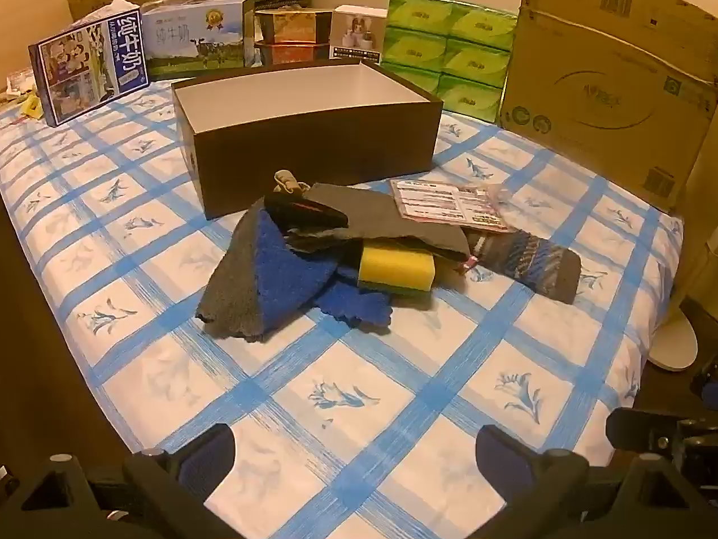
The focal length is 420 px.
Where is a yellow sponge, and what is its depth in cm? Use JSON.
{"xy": [396, 267], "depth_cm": 39.1}
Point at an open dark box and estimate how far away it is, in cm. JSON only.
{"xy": [312, 137], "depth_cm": 47.2}
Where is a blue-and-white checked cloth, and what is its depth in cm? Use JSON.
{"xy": [368, 397], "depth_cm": 35.0}
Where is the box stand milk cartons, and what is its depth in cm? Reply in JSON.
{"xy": [91, 72], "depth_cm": 70.7}
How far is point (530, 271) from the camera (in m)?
0.443
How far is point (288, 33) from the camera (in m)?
0.815
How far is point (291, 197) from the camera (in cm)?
41.4
